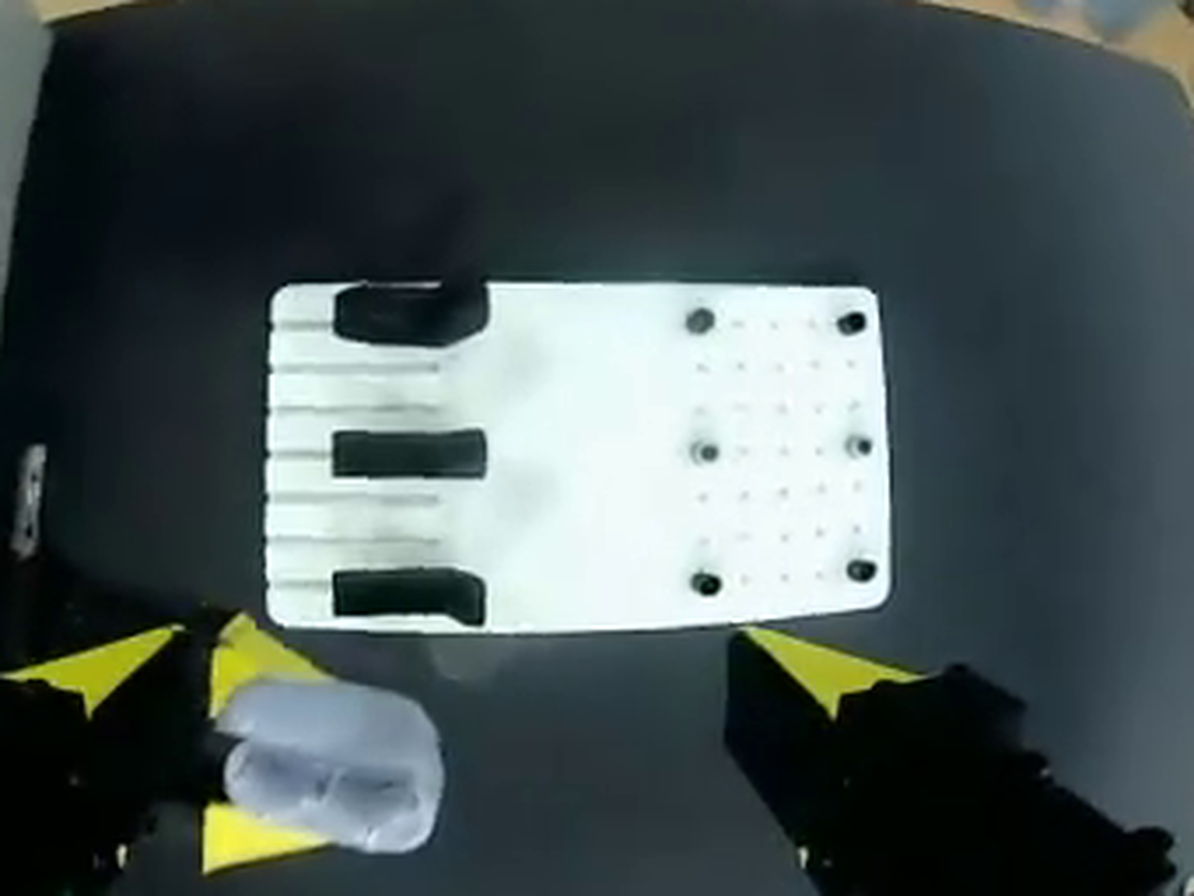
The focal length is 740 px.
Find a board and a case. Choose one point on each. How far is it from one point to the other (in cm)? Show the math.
Board: at (607, 463), depth ≈ 32.7 cm
Case: at (330, 768), depth ≈ 14.5 cm
Difference across the image ≈ 10.0 cm
Depth difference = 32.7 - 14.5 = 18.2 cm
Distance = √(difference across the image² + depth difference²) = √(10.0² + 18.2²) = 20.8 cm
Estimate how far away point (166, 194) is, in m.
0.35
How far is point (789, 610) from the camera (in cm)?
31.6
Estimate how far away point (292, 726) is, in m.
0.14
